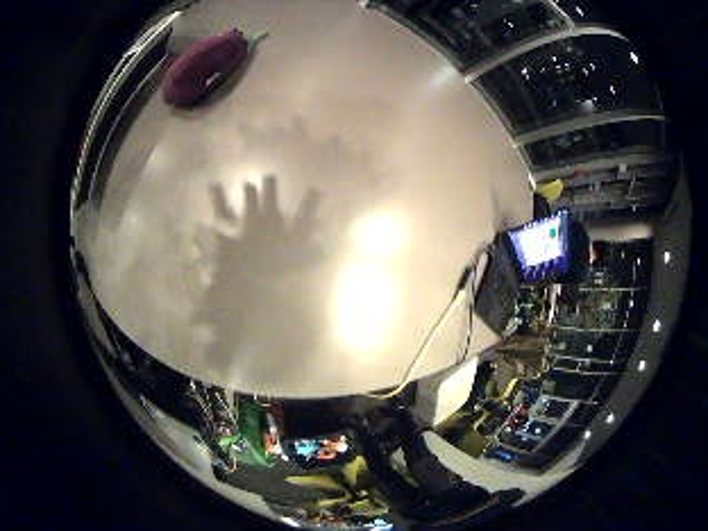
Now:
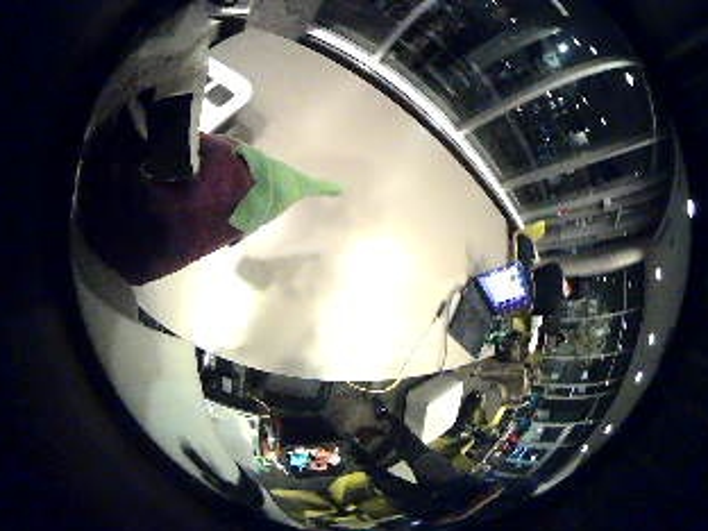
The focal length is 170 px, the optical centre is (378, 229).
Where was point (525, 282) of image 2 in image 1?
[566, 238]
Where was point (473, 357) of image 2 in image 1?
[497, 337]
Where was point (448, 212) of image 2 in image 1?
[464, 138]
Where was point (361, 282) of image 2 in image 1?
[323, 234]
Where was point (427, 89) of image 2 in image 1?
[425, 35]
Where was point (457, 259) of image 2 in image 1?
[481, 205]
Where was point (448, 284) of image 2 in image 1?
[472, 240]
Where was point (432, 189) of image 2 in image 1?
[439, 105]
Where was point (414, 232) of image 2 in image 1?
[417, 155]
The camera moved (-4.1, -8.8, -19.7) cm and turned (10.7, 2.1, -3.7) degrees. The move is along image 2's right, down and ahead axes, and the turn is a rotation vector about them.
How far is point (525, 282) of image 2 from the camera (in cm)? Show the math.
Same point in image 1: (566, 238)
Lens distortion: too large to triangulate
Depth by eye ≈ 57.6 cm
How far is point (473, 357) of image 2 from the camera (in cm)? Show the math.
Same point in image 1: (497, 337)
Lens distortion: too large to triangulate
Depth by eye ≈ 62.5 cm
